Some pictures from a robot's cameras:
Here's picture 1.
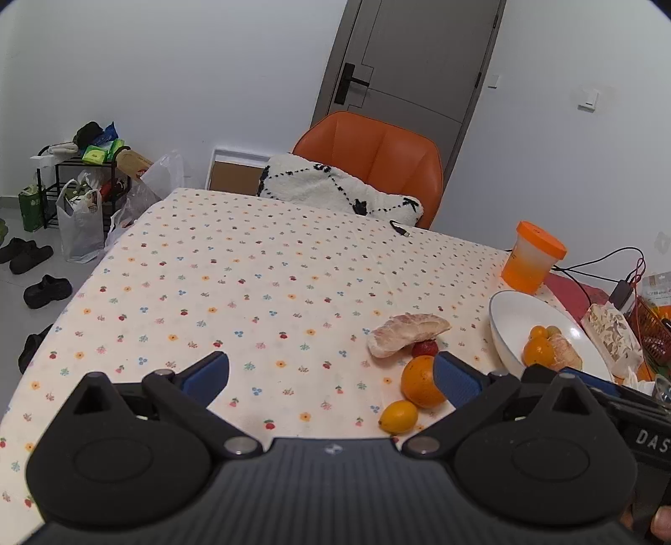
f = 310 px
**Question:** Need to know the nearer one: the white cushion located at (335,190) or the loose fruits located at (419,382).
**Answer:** the loose fruits

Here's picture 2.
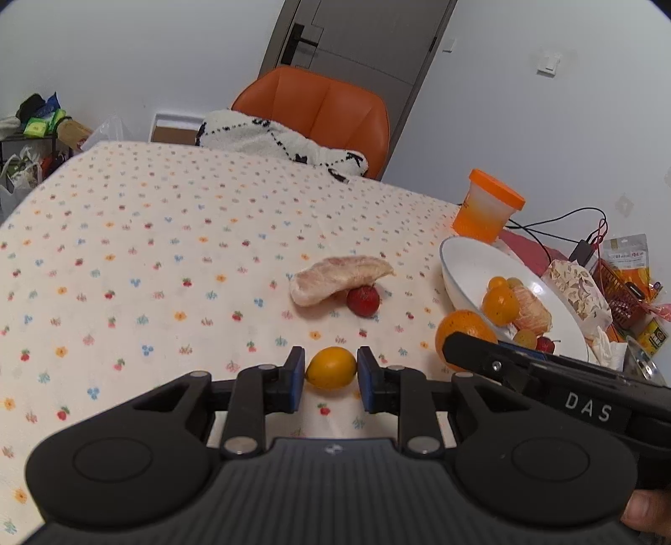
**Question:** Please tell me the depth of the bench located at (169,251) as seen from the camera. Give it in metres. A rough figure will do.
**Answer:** 0.21 m

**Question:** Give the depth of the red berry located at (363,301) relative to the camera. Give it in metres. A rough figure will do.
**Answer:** 0.22 m

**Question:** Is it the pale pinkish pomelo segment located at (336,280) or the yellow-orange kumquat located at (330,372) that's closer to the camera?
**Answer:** the yellow-orange kumquat

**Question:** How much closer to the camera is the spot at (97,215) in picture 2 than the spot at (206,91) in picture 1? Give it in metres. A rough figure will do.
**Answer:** 1.08 m

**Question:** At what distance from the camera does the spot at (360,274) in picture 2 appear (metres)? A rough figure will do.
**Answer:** 0.23 m

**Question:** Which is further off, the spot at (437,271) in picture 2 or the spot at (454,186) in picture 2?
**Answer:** the spot at (454,186) in picture 2

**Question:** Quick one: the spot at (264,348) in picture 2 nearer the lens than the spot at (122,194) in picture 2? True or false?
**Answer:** true

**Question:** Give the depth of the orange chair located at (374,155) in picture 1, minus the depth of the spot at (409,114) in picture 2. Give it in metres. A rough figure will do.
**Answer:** -0.66 m

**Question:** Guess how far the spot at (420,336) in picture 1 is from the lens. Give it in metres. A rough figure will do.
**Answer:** 0.26 m

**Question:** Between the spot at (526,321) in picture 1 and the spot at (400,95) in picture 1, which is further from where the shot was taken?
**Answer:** the spot at (400,95) in picture 1

